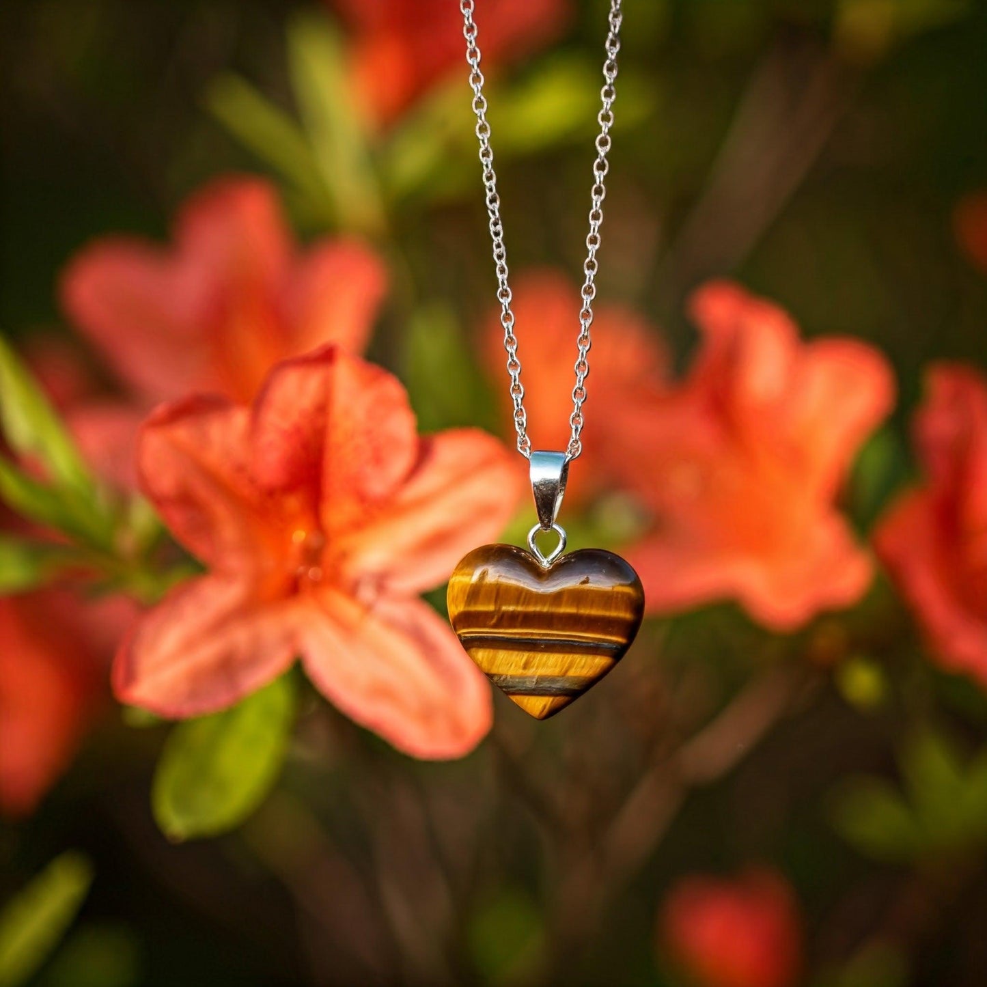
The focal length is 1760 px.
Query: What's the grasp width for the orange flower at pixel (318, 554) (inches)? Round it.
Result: 2 inches.
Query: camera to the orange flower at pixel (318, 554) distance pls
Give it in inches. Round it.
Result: 8 inches.
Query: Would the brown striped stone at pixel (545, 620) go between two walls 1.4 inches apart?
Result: Yep.
